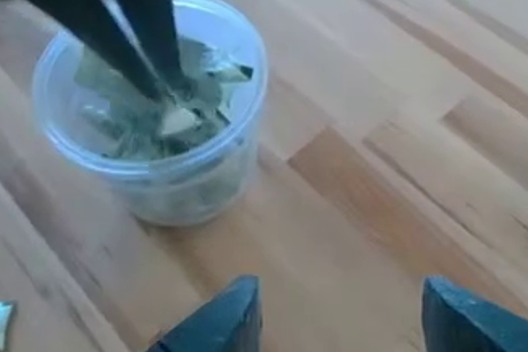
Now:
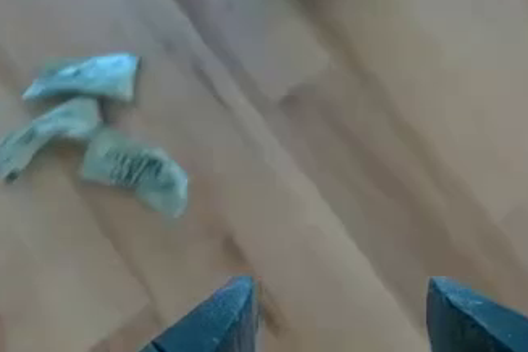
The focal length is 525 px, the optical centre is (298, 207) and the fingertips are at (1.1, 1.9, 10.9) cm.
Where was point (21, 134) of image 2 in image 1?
out of view
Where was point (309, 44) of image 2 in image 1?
[178, 283]
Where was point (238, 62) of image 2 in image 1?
[112, 303]
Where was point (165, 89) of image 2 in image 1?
[38, 333]
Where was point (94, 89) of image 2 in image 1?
out of view
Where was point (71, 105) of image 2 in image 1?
out of view
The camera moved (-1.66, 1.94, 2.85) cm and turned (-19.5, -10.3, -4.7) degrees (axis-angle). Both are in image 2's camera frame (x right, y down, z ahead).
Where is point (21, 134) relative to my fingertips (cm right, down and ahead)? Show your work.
Same point in image 1: out of view, so can't triangulate
Depth by eye ≈ 25.1 cm
Right of the camera ≈ -13.4 cm
Down from the camera ≈ -3.5 cm
From the fingertips = (right, down, depth) - fingertips = (-13.4, -3.5, 25.1) - (1.1, 1.9, 10.9) = (-14.5, -5.4, 14.2) cm
If I closed now, would that point be between the fingertips? no
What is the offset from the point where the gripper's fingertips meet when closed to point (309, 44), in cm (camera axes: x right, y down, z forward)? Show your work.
Same point in image 1: (178, 283)
Lens distortion: small
Without the rotation = (178, 283) rotated by (19.5, 10.3, 4.7) degrees = (276, 96)
Shift in y = 96 - 44 = 52 px
Pixels from centre = 96 - 207 = -111 px
Depth = (focal length × move down - pixels from centre × move ahead) / shift = (525 × 1.94 - (-111) × 2.85) / 52 = (1018.5 - (-316.35)) / 52 = 1334.85 / 52 = 25.7 cm
Right of the camera = (x - centre x) × depth / focal length = (309 - 298) × 25.7 / 525 = 0.5 cm
Down from the camera = (y - centre y) × depth / focal length = (44 - 207) × 25.7 / 525 = -8.0 cm
From the fingertips = (right, down, depth) - fingertips = (0.5, -8.0, 25.7) - (1.1, 1.9, 10.9) = (-0.6, -9.9, 14.8) cm
If I closed now, would that point be between the fingertips? no
